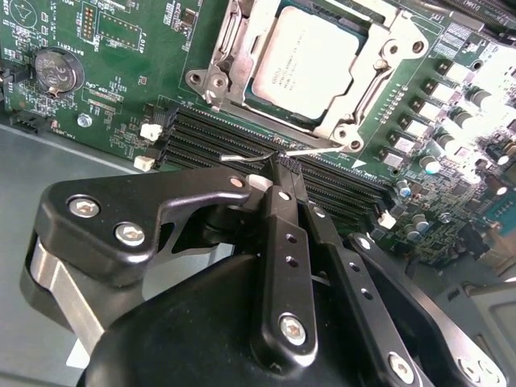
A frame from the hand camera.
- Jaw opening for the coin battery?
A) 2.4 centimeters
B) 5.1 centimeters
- A
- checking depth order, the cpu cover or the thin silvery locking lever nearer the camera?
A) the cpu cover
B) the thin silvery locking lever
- A
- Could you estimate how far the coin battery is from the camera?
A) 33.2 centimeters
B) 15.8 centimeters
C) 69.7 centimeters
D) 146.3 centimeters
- B
